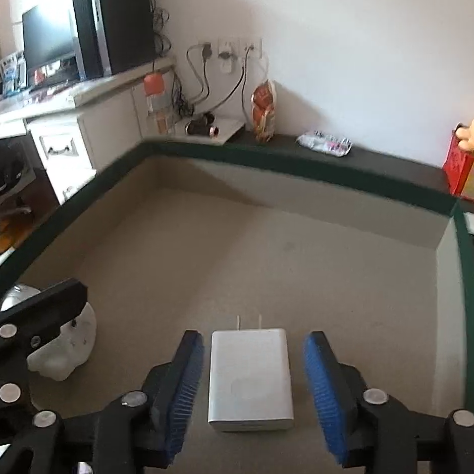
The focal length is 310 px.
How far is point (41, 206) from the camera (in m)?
1.59
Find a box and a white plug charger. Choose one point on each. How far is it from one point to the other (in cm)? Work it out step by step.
Box: at (468, 270), depth ~ 15.1 cm
White plug charger: at (249, 380), depth ~ 13.9 cm
Offset in the image plane ~ 13.8 cm
Depth offset = 15.1 - 13.9 = 1.2 cm
Total distance = sqrt(offset in the image plane**2 + depth offset**2) = sqrt(13.8**2 + 1.2**2) = 13.9 cm
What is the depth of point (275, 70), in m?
0.97
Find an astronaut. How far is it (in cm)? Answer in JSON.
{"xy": [66, 346], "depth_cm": 14.6}
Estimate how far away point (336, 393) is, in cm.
7.6
